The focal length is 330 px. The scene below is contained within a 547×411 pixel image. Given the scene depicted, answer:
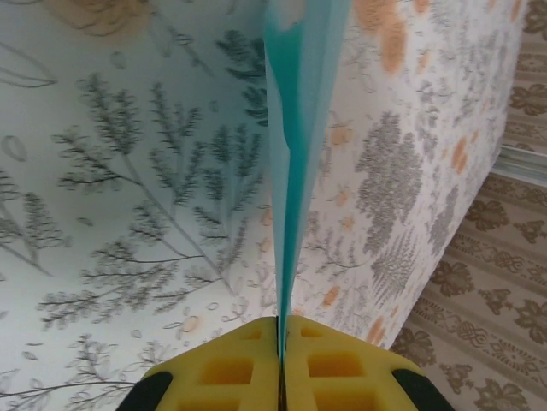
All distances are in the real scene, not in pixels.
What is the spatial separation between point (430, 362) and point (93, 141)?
607mm

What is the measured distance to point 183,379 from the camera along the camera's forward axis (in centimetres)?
6.0

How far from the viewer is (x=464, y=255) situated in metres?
0.604

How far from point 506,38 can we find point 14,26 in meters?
0.457

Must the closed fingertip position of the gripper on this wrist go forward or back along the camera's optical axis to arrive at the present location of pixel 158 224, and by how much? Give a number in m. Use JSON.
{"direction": "forward", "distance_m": 0.034}

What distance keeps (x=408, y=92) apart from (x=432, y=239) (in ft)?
0.931

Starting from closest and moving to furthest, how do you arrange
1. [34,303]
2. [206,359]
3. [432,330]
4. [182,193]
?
[206,359], [34,303], [182,193], [432,330]

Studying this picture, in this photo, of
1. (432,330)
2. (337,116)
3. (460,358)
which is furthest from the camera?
(432,330)

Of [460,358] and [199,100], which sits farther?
[460,358]

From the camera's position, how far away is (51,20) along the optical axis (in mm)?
83

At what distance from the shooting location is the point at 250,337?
0.253 feet

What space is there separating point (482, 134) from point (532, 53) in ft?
0.457

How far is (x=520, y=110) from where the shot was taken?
547mm

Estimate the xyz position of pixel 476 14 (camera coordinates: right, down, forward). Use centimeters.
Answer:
(17.2, -16.3, 28.3)

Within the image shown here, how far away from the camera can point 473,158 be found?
0.469m

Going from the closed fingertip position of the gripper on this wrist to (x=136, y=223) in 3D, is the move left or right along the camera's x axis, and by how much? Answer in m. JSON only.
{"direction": "left", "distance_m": 0.052}

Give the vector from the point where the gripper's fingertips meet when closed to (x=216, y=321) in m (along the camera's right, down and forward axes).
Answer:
(-0.033, 0.026, 0.082)

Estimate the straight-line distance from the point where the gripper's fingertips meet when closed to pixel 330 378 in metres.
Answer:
0.035

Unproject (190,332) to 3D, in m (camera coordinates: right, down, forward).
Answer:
(-0.042, 0.063, 0.164)

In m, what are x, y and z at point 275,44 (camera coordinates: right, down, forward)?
(0.000, -0.062, 0.128)

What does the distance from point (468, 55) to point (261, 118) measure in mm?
263

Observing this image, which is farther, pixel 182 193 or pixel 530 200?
pixel 530 200

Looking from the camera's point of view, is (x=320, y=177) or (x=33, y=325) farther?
(x=320, y=177)

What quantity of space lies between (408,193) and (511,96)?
1.222 ft

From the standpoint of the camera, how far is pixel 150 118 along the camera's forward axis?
0.362ft

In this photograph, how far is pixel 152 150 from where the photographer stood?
115 millimetres

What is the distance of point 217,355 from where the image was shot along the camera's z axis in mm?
70
